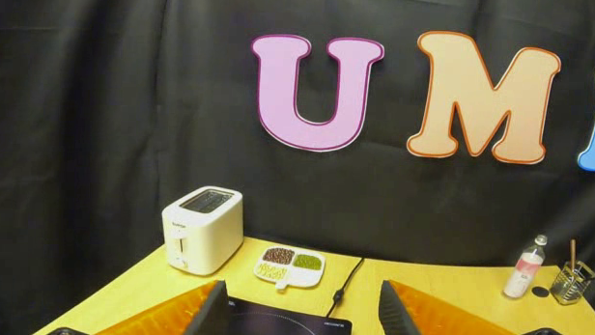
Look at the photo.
depth diff the spot at x=80, y=142 - the spot at x=548, y=43 (cm) ... 19
the spot at x=373, y=156 camera depth (cm) ... 64
distance from the spot at x=373, y=156 to the spot at x=235, y=92 (cm) ... 35
distance to the spot at x=534, y=290 minus distance to the spot at x=153, y=318 (cm) ... 43
the spot at x=80, y=142 to the spot at x=548, y=43 dist (cm) ... 113
dist the spot at x=555, y=218 to the spot at x=534, y=290 (cm) ... 21
